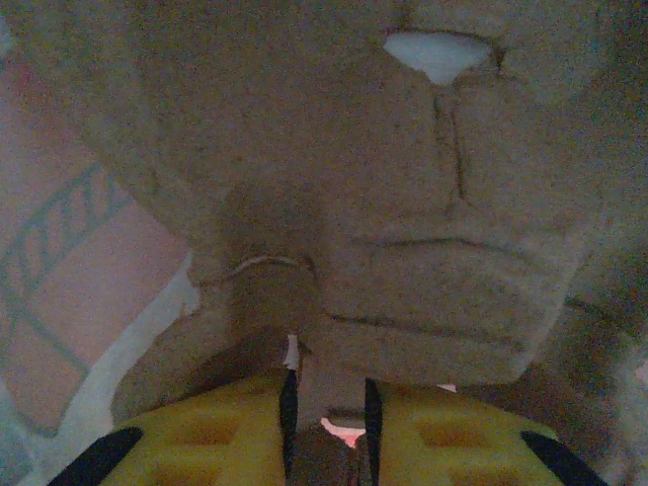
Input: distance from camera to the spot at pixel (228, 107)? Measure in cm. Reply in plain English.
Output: Its depth is about 7.3cm.
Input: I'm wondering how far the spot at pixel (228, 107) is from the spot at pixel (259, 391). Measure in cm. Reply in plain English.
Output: Straight line: 5.4cm.
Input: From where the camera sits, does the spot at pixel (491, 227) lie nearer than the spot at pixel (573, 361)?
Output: yes
